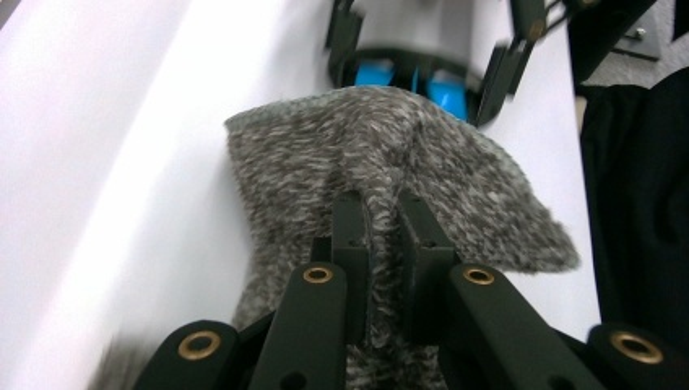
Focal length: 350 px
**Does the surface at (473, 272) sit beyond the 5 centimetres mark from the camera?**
Yes.

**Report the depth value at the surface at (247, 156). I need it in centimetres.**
11.2 centimetres.

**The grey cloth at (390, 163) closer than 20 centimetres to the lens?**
Yes.

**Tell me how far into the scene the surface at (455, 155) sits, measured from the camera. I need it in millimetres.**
94 millimetres.

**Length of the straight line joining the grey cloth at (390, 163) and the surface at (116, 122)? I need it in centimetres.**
15.1 centimetres.

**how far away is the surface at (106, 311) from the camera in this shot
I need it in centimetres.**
14.4 centimetres.

